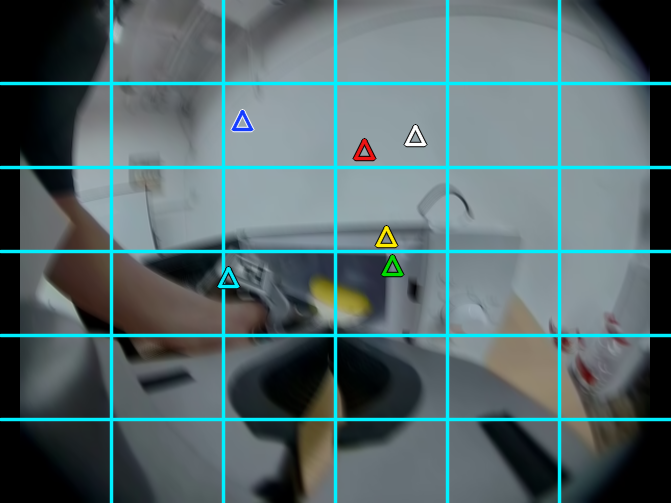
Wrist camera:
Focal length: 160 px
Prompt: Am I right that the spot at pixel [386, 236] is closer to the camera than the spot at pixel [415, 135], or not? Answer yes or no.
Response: yes

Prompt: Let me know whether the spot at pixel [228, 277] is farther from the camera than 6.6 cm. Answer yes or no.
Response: yes

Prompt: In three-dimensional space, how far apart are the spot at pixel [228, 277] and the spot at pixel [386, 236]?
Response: Going straight from the spot at pixel [228, 277] to the spot at pixel [386, 236] covers 17.2 cm.

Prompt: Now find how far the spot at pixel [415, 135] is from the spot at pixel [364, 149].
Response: Measured in 3D, the distance from the spot at pixel [364, 149] to the spot at pixel [415, 135] is 22.8 cm.

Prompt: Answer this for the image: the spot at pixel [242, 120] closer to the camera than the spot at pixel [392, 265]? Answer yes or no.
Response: no

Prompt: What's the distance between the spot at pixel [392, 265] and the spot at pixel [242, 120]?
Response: Measured in 3D, the distance from the spot at pixel [392, 265] to the spot at pixel [242, 120] is 152.9 cm.

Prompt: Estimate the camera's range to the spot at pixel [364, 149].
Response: From the viewpoint of this photo, the spot at pixel [364, 149] is 62.5 cm away.

